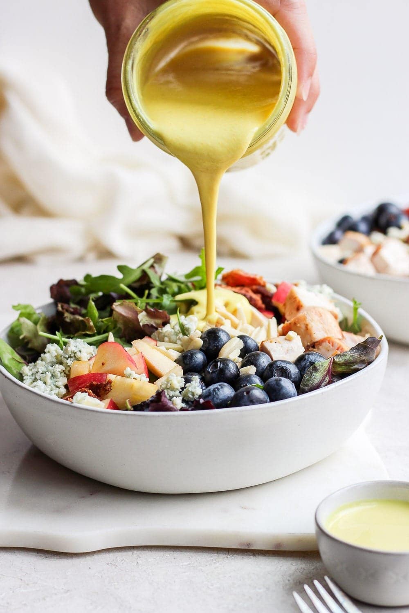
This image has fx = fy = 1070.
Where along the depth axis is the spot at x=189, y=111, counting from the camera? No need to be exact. 56 cm
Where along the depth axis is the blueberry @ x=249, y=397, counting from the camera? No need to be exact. 49 cm
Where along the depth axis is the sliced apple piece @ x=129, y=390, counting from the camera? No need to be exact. 51 cm
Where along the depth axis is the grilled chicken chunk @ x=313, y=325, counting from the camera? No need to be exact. 56 cm
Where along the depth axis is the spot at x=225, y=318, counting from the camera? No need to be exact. 59 cm
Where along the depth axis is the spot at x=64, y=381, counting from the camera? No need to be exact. 52 cm
